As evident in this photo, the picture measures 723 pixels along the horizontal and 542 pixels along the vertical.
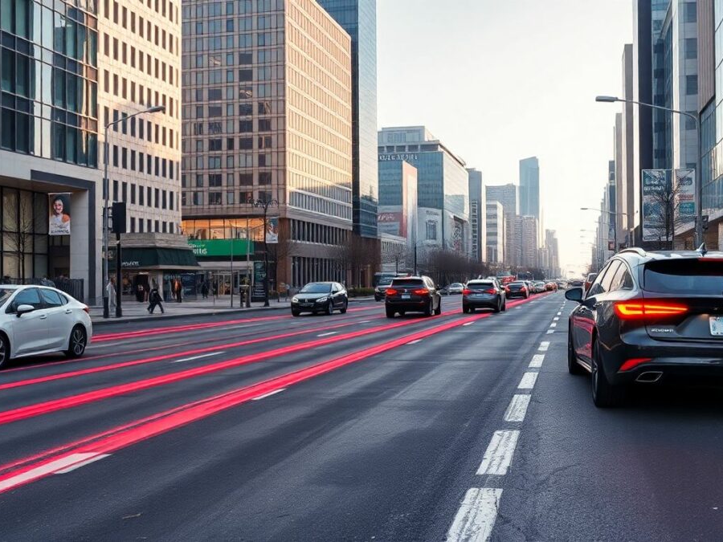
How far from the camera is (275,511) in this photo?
5.29 meters

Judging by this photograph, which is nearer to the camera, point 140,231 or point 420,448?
point 420,448

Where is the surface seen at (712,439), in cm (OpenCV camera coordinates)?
(299, 144, 752)

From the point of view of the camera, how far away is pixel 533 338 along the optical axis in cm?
2141

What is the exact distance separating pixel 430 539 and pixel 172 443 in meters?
3.55

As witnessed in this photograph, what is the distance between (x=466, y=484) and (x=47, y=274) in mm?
52910

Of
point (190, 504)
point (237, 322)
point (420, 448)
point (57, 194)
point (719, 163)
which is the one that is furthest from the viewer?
point (719, 163)

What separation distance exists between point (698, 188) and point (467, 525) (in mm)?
31442

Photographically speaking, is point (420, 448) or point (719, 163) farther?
point (719, 163)

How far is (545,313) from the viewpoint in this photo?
37.9 metres

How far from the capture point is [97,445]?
24.9 feet

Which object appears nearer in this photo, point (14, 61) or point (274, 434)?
point (274, 434)

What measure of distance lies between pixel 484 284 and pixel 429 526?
3429 cm

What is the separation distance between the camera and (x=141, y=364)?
50.8 feet

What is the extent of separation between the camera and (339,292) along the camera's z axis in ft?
139

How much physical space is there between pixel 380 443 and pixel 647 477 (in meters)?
2.28

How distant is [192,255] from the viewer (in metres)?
73.6

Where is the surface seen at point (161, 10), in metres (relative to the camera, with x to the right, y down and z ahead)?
(-17.58, -22.85, 79.05)

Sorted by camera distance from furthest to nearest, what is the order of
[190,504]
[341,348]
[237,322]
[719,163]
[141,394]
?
[719,163] > [237,322] > [341,348] > [141,394] > [190,504]

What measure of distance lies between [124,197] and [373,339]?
2224 inches

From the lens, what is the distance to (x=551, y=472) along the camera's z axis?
20.6 ft

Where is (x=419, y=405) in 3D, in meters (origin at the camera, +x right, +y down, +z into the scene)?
(0.64, 1.47, 9.73)

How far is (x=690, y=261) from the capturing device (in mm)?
8604
